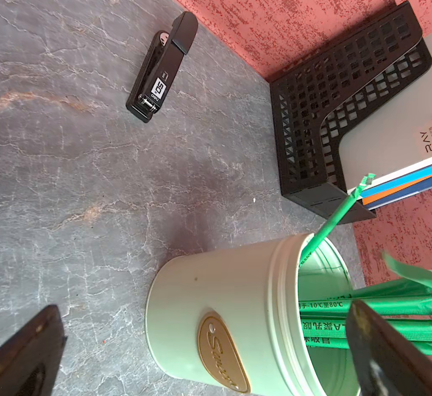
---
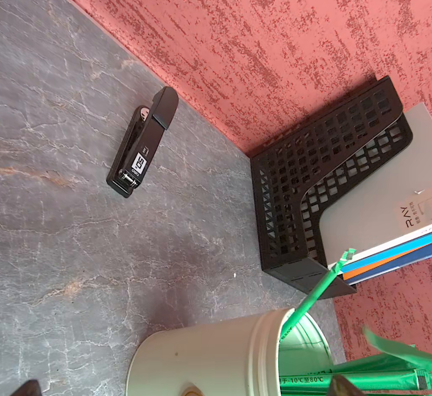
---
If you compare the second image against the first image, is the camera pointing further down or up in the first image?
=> Down
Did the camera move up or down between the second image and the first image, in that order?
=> Down
